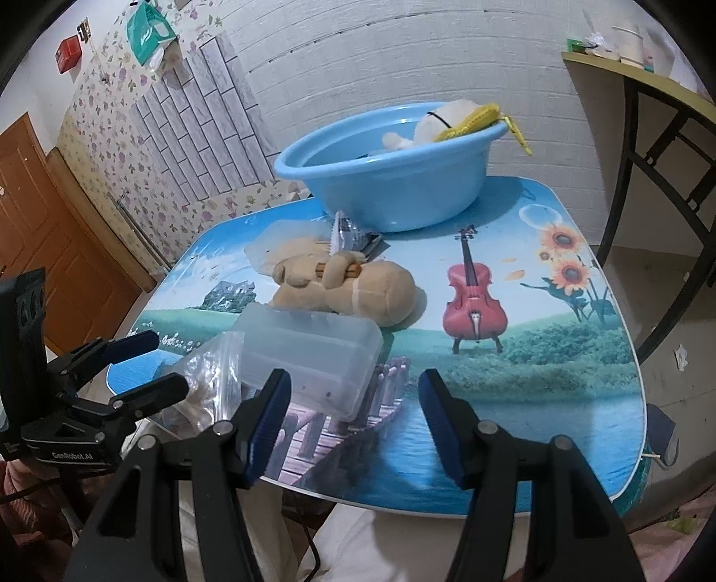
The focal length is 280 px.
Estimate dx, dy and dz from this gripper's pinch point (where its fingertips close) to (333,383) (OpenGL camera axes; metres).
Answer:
(-0.013, -0.006, -0.012)

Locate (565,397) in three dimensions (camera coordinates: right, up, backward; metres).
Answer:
(0.123, -0.056, -0.118)

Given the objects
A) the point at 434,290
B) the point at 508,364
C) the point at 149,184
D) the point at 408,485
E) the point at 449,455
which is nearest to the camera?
the point at 449,455

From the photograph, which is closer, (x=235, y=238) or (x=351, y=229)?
(x=351, y=229)

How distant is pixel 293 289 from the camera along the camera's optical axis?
191 millimetres

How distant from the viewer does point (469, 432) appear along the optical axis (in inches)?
2.87

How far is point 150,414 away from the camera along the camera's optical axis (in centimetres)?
11.5

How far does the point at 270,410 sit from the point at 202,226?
1351 mm

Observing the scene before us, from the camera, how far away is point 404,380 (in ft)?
0.533

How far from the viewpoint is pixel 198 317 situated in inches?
10.93

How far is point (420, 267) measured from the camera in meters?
0.225

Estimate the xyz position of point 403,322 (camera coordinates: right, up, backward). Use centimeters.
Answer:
(3.5, -1.4, -19.2)

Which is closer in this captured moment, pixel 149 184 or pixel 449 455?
pixel 449 455

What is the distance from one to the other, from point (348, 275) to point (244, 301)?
0.144 metres

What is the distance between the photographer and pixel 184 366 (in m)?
0.162

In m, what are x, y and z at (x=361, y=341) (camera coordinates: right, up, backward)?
(0.004, -0.023, -0.157)

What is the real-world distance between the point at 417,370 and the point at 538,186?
0.282 m

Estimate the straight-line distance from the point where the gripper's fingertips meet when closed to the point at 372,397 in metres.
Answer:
0.039

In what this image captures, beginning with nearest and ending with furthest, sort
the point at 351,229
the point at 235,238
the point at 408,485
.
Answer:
the point at 408,485
the point at 351,229
the point at 235,238

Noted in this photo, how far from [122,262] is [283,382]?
2216 millimetres

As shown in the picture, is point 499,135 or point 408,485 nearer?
point 408,485

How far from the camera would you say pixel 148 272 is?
65.19 inches

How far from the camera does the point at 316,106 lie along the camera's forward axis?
639 millimetres

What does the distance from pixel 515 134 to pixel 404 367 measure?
0.219m

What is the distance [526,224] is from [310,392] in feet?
0.800

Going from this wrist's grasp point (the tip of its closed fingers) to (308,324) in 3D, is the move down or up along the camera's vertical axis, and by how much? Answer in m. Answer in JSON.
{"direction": "up", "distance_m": 0.022}

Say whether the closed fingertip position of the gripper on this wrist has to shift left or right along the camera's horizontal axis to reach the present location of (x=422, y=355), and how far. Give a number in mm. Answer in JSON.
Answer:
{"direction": "right", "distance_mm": 42}
